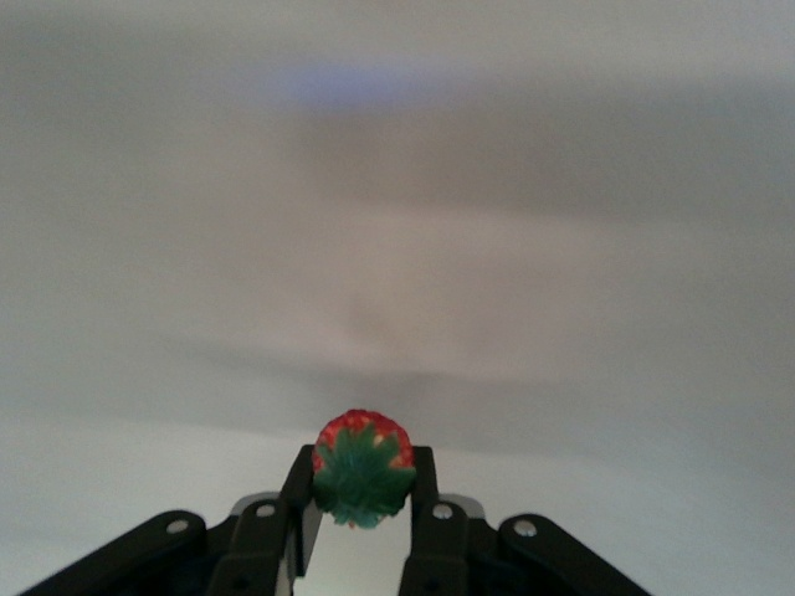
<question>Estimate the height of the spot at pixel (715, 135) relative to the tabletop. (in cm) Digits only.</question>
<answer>0.0</answer>
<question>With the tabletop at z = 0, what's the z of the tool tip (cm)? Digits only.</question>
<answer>2.9</answer>
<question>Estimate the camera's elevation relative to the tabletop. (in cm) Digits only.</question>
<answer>14.0</answer>
